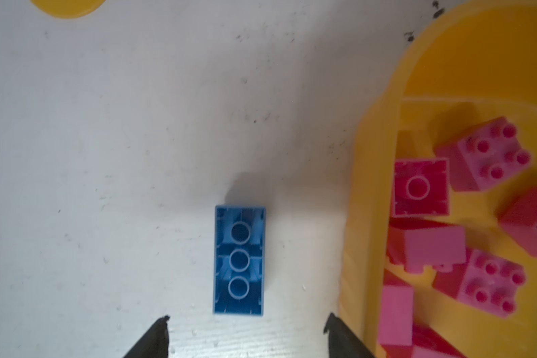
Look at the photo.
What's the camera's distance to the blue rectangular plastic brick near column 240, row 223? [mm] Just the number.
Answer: 141
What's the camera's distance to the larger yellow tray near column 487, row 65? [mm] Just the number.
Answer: 119
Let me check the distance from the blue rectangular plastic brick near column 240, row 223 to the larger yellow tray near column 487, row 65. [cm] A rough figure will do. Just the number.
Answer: 15
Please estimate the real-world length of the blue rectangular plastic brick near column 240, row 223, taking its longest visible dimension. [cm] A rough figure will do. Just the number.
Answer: 6
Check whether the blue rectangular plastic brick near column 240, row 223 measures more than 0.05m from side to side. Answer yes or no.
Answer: no
